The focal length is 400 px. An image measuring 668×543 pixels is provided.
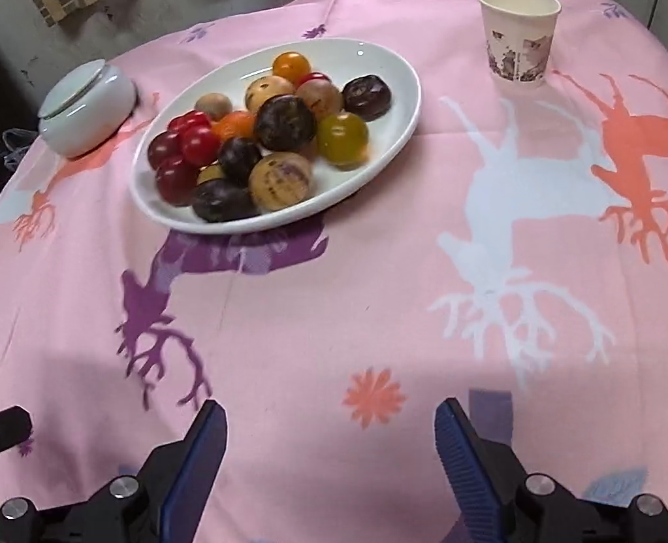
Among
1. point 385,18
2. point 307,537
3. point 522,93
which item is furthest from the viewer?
point 385,18

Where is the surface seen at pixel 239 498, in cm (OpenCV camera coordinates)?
(-5.2, 12.3, 19.0)

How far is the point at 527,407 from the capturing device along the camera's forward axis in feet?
0.600

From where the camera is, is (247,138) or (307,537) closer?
(307,537)

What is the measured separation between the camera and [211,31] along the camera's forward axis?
0.515 m

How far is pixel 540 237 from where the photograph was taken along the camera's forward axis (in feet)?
0.755

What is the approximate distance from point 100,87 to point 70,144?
3.13 inches

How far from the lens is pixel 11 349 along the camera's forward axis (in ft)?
0.950

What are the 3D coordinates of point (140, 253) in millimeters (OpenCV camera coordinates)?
(-160, -18, 306)

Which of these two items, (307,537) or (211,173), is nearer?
(307,537)

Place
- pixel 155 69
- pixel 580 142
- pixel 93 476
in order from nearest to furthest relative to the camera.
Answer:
1. pixel 93 476
2. pixel 580 142
3. pixel 155 69

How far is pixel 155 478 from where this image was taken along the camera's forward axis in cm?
7.6

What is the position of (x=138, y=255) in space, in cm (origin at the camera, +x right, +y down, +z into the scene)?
(-16.1, -1.6, 30.5)

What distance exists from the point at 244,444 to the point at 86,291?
0.668ft

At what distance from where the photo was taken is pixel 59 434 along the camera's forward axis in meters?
0.234

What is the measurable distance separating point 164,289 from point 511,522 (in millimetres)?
272

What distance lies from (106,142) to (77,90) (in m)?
0.082

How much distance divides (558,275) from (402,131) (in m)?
0.140

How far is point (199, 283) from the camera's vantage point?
10.74 inches

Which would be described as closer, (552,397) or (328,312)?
(552,397)

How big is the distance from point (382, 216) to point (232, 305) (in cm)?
11.6

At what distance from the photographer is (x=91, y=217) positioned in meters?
0.348

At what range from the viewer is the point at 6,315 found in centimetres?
31.3
